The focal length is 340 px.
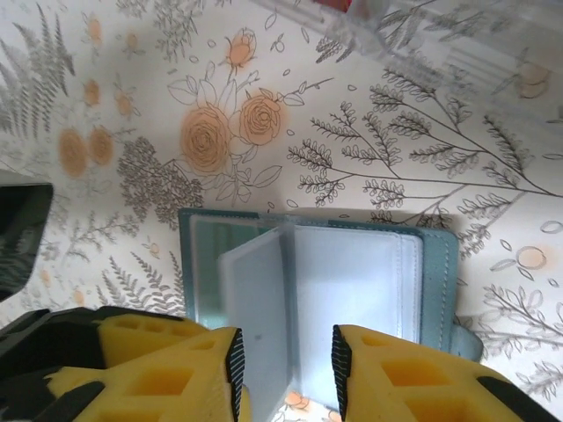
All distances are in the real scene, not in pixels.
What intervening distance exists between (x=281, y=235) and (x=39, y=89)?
26.5 cm

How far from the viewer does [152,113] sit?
0.740ft

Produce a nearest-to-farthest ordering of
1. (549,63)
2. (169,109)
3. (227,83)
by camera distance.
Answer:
(549,63)
(227,83)
(169,109)

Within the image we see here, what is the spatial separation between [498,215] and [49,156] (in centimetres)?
33.8

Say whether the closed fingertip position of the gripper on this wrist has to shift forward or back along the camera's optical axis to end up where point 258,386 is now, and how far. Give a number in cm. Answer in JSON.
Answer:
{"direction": "forward", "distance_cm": 6.4}

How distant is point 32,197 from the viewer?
11.2cm

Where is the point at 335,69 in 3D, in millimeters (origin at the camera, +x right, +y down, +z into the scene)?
(24, -66, 160)

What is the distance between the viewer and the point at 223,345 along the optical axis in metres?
0.078

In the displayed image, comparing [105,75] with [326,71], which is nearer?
[326,71]

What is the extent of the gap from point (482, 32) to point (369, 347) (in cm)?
12.6

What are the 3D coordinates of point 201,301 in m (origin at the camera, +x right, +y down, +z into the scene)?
(-0.051, 0.056, 0.213)

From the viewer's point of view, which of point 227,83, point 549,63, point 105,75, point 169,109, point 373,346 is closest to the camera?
point 373,346

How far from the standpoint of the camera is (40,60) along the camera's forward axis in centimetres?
28.3

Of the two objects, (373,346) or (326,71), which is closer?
(373,346)

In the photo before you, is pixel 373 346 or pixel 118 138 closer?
pixel 373 346

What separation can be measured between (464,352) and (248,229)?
11.6cm

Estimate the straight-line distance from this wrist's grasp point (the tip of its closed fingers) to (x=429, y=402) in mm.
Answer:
43

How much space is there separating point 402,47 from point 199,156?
0.127 m

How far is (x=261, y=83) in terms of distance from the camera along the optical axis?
181 millimetres

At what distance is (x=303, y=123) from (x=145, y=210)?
137mm

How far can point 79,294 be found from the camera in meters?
0.309

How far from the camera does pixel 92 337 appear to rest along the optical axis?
139mm

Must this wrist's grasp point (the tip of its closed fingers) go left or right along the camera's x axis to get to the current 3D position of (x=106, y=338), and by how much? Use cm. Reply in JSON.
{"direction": "left", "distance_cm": 7.5}

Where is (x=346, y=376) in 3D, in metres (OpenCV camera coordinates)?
(0.015, 0.041, 0.084)

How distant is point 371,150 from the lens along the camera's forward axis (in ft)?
0.516

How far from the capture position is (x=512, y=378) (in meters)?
0.142

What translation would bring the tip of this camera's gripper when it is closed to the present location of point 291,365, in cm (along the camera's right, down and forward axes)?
(0.3, 4.9, 9.4)
